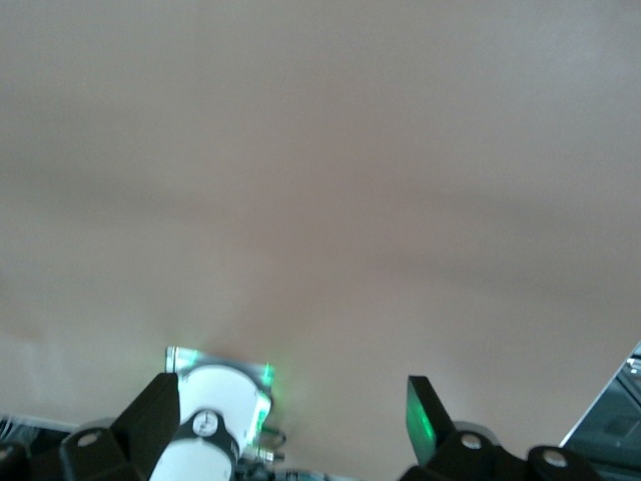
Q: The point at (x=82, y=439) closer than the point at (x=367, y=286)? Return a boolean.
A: true
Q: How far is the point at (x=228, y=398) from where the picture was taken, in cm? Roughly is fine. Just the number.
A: 65
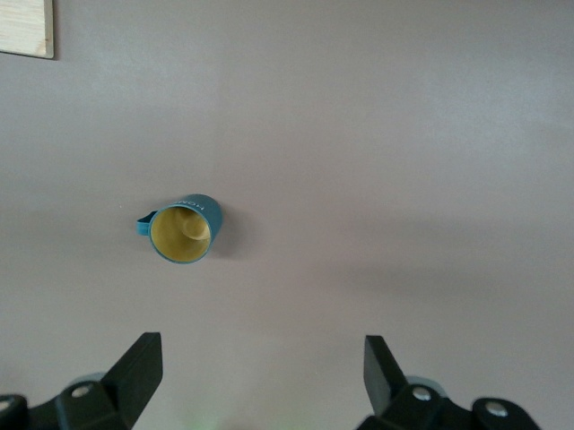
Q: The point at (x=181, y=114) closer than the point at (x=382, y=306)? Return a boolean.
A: true
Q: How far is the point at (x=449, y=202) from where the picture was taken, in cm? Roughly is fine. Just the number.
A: 54
